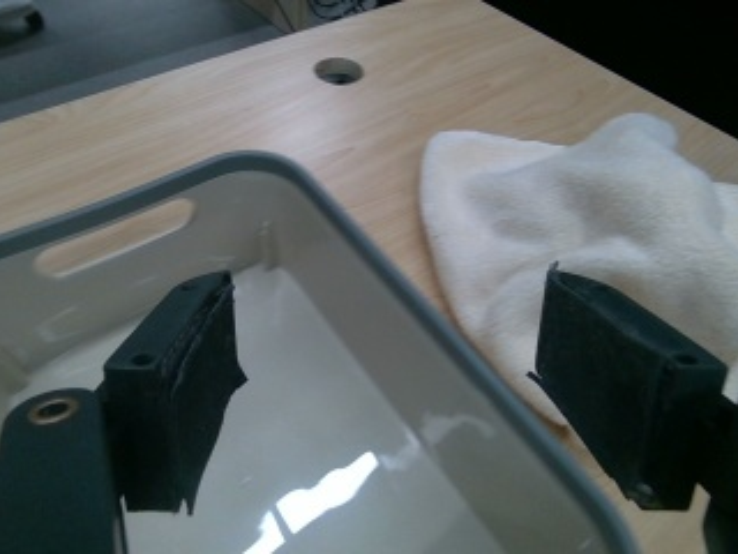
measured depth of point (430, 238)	14 inches
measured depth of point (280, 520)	9 inches
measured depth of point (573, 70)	21 inches
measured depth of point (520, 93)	20 inches
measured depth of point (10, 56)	55 inches
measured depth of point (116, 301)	11 inches
